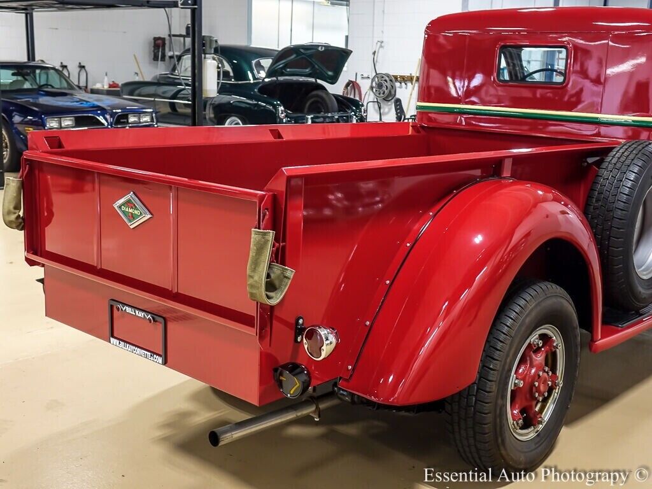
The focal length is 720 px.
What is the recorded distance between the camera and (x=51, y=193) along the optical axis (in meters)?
2.69

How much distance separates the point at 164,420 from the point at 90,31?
49.1 feet

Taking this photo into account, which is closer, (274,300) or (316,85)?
(274,300)

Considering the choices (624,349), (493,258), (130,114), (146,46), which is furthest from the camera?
(146,46)

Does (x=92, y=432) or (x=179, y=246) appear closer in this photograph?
(x=179, y=246)

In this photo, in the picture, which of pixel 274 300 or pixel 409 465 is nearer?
pixel 274 300

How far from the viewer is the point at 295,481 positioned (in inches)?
106

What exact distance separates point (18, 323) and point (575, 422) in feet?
10.2

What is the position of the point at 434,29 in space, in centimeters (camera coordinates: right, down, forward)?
(64, -126, 424)

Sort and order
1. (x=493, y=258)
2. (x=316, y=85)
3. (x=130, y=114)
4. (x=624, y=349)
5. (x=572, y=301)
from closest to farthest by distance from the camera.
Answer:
1. (x=493, y=258)
2. (x=572, y=301)
3. (x=624, y=349)
4. (x=130, y=114)
5. (x=316, y=85)

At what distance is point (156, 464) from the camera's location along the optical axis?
279 centimetres

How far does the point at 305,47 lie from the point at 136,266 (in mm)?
8342

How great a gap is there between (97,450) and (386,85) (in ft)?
38.2

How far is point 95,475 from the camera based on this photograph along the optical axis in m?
2.69

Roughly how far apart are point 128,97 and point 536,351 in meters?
10.6

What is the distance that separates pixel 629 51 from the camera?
11.5ft

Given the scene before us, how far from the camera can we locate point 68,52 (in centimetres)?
1595

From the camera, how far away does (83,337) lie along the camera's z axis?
407 cm

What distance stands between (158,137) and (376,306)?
152 cm

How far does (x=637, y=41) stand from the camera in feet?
11.5

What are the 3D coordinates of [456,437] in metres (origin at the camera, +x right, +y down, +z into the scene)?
(0.46, 0.68, 2.55)

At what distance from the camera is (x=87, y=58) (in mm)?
16328

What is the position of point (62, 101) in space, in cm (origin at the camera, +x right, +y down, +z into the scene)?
(-326, -177, 893)
